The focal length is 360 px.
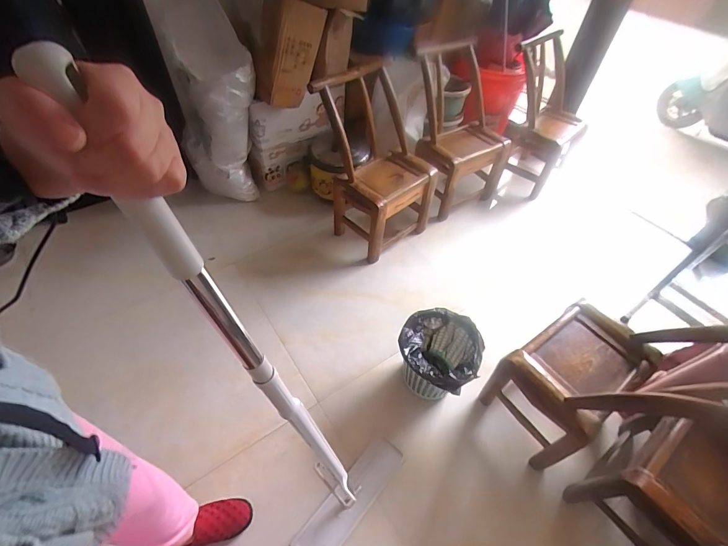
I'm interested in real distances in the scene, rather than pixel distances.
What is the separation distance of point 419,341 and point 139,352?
1060mm

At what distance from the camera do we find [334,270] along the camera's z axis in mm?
1612

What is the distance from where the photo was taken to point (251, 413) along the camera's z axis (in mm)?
1163

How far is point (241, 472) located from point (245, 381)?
268 mm

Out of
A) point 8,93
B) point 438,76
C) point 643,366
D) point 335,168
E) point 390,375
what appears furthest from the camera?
point 335,168

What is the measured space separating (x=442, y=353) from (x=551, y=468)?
1.524ft

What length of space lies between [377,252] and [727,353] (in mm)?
1136

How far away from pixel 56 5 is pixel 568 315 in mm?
2767

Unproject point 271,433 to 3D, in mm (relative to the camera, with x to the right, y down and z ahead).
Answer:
(-293, 510, 1131)

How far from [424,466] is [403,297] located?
0.654 metres

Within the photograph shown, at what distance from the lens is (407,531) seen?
3.290 ft

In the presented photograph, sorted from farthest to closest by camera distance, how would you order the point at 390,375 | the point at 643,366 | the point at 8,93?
the point at 390,375
the point at 643,366
the point at 8,93

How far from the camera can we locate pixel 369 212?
1.467 metres

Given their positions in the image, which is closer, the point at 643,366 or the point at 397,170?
the point at 643,366

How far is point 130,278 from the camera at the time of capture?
56.47 inches

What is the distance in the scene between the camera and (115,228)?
144.9 centimetres

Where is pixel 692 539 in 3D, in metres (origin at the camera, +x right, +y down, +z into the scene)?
(0.684, 0.555, 0.740)

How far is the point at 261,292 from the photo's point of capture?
1.507 metres

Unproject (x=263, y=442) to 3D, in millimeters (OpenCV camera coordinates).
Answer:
(-319, 534, 1124)

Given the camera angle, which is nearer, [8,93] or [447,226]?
[8,93]

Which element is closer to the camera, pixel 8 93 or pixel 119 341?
pixel 8 93

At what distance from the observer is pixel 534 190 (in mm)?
1852

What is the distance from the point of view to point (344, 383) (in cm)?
127.6
